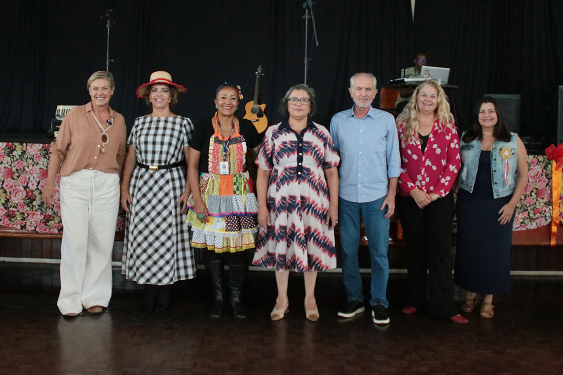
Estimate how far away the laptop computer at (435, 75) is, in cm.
459.0
